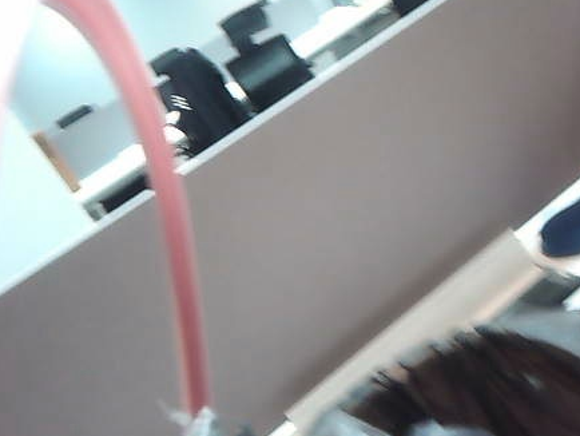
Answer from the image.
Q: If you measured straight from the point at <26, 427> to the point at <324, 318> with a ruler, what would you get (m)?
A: 0.349 meters
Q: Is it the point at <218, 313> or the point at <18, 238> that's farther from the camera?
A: the point at <18, 238>
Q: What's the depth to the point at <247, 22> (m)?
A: 3.586 meters
